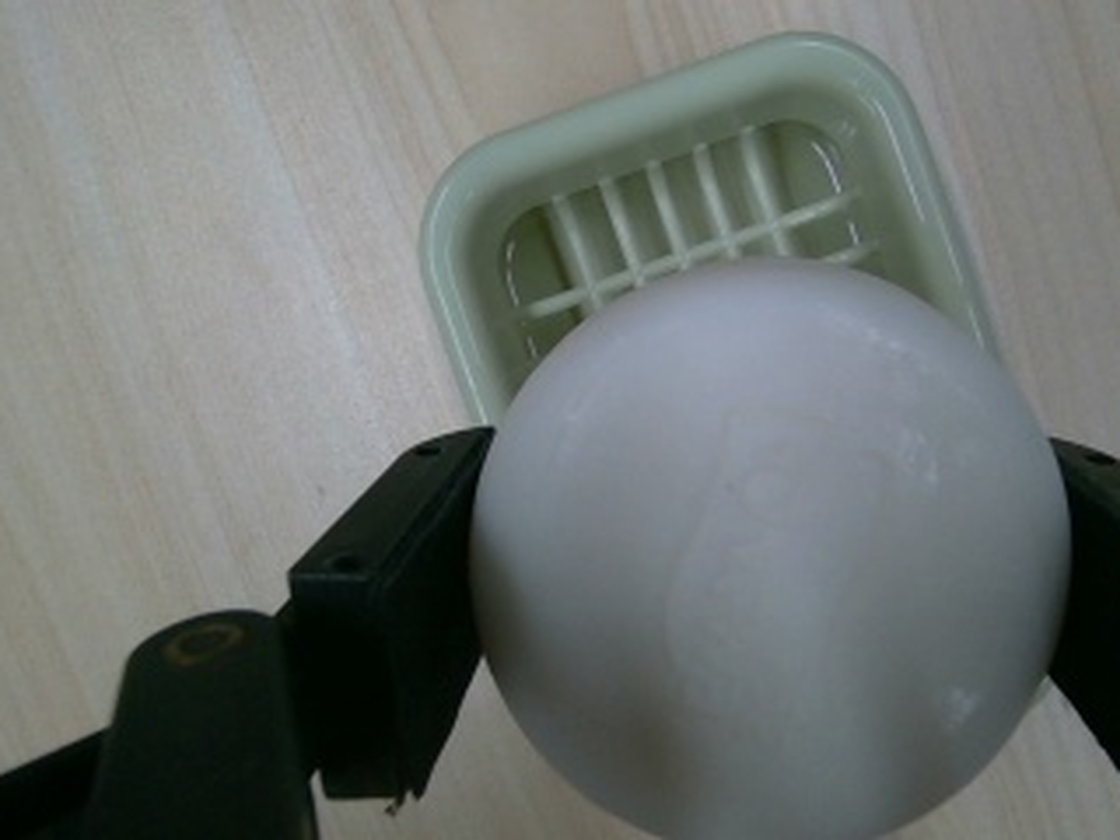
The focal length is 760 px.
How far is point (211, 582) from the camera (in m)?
0.159
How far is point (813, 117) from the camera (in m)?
0.128
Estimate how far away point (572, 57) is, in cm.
15.1
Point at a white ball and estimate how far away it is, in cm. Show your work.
Pixel: (771, 561)
Opposite edges: (474, 549), (1065, 549)
Size in pixels = 1065 - 474 = 591 px
Physical size ~ 6.0 cm
Depth = focal length * physical size / size in pixels = 760 * 6.0 / 591 = 7.7 cm
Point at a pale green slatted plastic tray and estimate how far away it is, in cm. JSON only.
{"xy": [754, 155], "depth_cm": 13.6}
